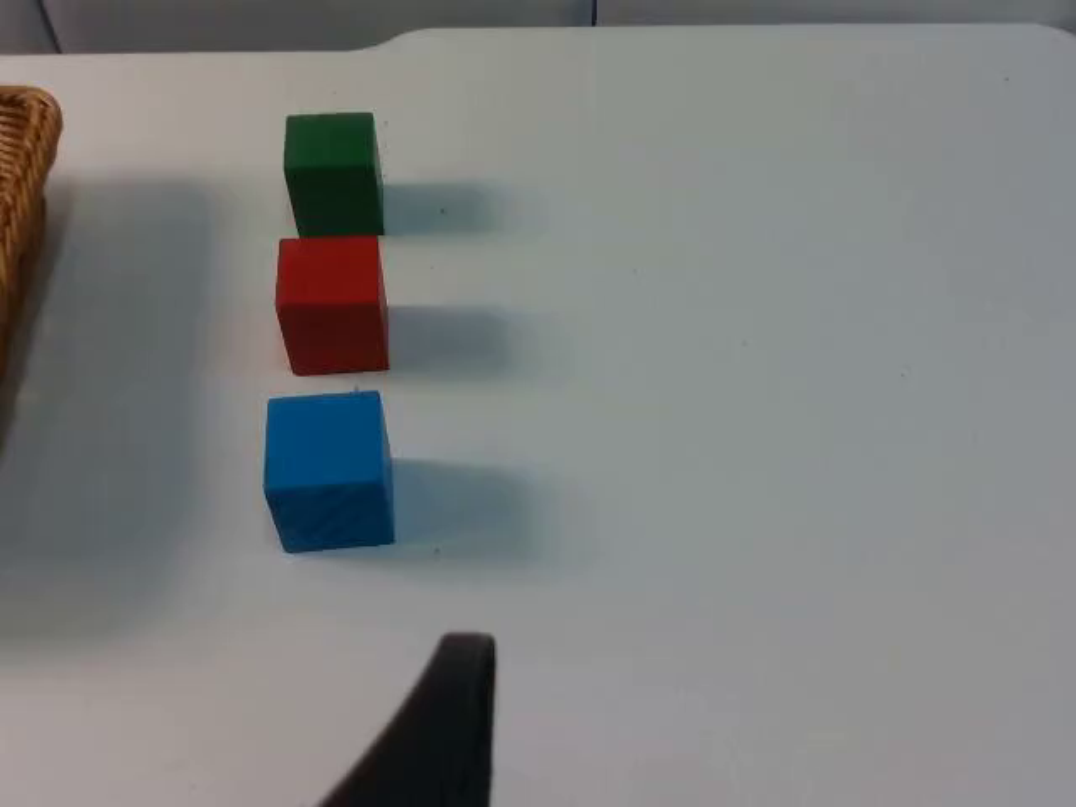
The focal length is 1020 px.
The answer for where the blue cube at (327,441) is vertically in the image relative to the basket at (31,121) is down.
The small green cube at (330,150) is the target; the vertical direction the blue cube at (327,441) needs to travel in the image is up.
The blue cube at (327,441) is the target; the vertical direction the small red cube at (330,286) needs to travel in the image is down.
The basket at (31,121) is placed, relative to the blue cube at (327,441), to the left in this shot.
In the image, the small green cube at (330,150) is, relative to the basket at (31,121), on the right.
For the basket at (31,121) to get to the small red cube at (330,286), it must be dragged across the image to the right.
